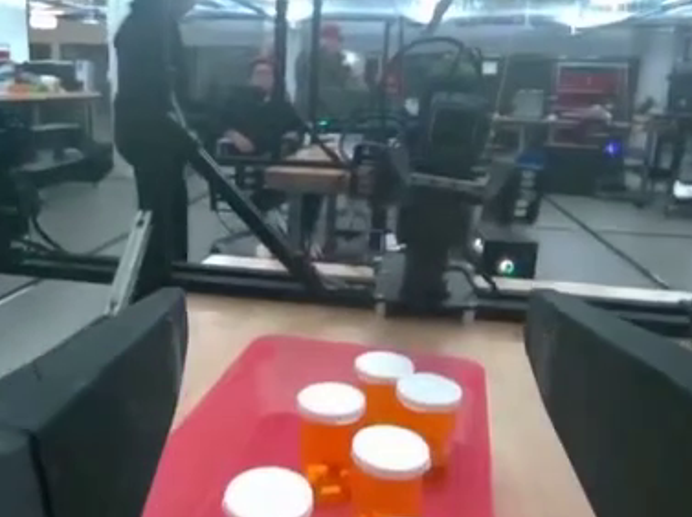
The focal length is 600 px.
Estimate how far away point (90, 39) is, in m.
4.416
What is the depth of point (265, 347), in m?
0.495
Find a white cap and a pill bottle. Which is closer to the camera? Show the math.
White cap: pixel (270, 494), depth ≈ 30.0 cm
Pill bottle: pixel (331, 402), depth ≈ 39.5 cm
Comparison: 30.0 < 39.5
Answer: white cap
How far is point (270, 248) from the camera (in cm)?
79.0
